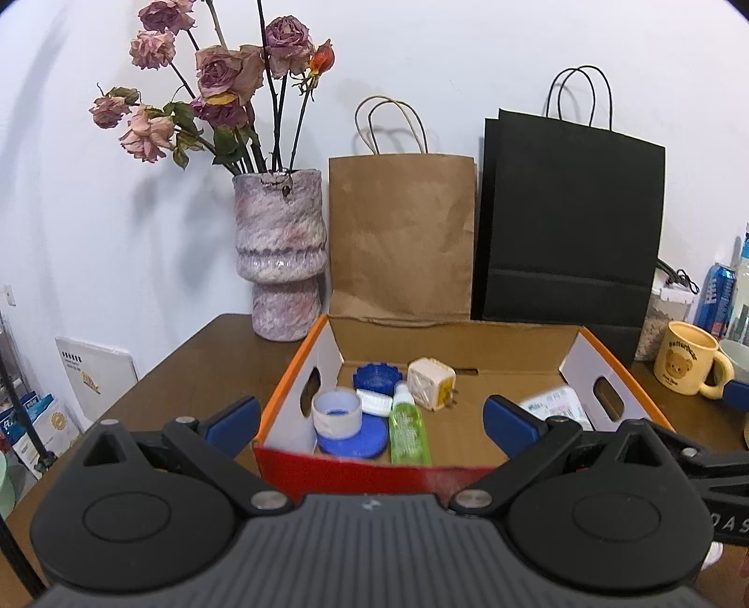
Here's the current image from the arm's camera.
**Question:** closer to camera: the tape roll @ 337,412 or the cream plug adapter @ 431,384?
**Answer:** tape roll

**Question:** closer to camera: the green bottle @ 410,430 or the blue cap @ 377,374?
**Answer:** green bottle

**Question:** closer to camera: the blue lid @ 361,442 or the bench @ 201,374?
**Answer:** blue lid

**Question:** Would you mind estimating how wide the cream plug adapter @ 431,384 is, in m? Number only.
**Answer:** 0.052

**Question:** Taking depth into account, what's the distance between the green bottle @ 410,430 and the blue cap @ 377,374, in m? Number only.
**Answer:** 0.106

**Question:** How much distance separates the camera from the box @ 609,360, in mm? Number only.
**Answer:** 317

